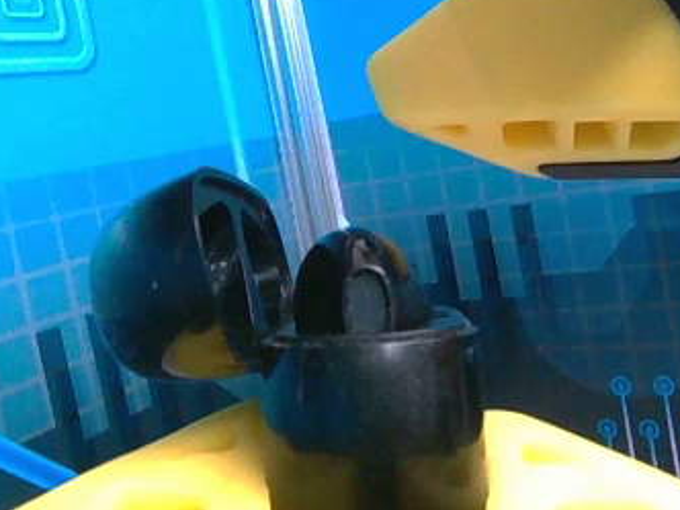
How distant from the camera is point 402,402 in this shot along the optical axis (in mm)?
64

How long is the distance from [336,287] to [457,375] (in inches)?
0.55

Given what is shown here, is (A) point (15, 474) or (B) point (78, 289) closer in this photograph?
(A) point (15, 474)

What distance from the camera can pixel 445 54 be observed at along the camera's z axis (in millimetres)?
144

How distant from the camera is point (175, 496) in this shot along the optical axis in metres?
0.070

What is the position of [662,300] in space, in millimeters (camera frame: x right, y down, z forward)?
(271, 37, 666)

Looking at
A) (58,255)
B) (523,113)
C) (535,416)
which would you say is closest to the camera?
(523,113)

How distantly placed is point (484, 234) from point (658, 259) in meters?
0.156

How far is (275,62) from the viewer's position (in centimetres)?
77.9

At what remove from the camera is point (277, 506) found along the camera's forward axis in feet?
0.223

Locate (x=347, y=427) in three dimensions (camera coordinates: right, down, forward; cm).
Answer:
(0.1, 1.3, 6.4)

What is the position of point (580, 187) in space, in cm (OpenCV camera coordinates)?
(20.8, -5.9, 67.9)

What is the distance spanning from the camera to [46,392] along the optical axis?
0.572 meters

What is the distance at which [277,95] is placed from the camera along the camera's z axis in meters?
0.785

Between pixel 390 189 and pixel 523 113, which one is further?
pixel 390 189

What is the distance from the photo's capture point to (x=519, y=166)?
0.494ft

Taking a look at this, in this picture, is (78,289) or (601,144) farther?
(78,289)

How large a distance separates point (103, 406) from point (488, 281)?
1.155ft

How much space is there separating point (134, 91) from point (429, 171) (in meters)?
0.279

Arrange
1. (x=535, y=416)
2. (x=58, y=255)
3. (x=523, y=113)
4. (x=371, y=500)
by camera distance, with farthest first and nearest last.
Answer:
(x=535, y=416)
(x=58, y=255)
(x=523, y=113)
(x=371, y=500)

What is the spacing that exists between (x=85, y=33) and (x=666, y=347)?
54.1 cm

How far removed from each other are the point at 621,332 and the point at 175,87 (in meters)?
0.443

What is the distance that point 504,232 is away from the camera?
728 millimetres
